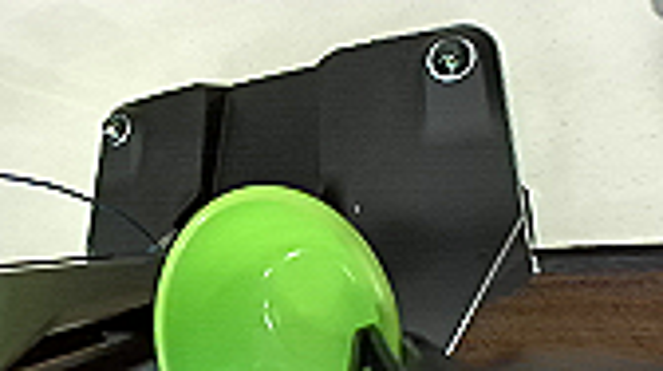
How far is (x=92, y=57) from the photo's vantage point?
106.3 centimetres

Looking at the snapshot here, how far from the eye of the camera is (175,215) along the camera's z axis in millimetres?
530

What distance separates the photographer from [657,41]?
1.939 feet

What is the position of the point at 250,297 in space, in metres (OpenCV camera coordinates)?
(-0.040, 0.057, 0.179)

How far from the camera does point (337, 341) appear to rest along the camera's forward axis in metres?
0.168

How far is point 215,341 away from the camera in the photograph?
0.168 m

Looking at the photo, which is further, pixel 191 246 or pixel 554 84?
pixel 554 84

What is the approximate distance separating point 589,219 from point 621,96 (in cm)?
21.6

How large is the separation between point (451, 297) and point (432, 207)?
0.324ft

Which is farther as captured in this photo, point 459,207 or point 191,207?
point 191,207

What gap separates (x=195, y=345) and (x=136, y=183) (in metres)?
0.489

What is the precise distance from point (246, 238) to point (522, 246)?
311 millimetres

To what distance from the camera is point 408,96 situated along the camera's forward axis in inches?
17.15

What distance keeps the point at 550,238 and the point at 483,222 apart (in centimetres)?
32.3

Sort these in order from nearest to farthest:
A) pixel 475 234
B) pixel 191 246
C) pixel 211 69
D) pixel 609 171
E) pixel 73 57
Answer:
pixel 191 246, pixel 475 234, pixel 609 171, pixel 211 69, pixel 73 57

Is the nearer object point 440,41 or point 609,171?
point 440,41

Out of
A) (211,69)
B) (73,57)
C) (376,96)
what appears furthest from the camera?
(73,57)

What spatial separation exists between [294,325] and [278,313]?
0.033ft

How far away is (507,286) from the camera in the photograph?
0.372 meters

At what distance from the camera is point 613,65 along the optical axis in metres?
0.609

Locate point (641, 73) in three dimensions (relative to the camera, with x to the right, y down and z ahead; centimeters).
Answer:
(52.0, -18.9, 59.5)

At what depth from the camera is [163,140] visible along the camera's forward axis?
22.59 inches

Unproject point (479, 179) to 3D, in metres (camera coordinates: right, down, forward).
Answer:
(0.163, -0.006, 0.392)
